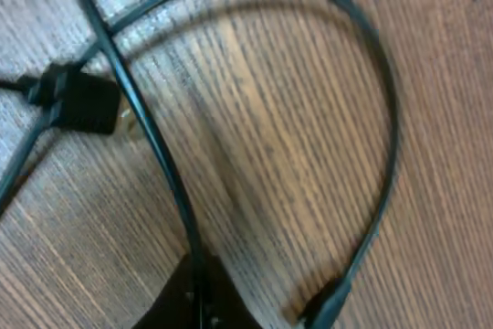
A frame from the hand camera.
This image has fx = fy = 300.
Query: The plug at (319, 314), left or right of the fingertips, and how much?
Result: right: 4.3 cm
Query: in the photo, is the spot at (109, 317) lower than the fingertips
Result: yes
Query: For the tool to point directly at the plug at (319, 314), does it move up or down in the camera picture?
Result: down
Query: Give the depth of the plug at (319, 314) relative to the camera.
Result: 10.7 cm
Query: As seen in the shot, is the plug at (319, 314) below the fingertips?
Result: yes
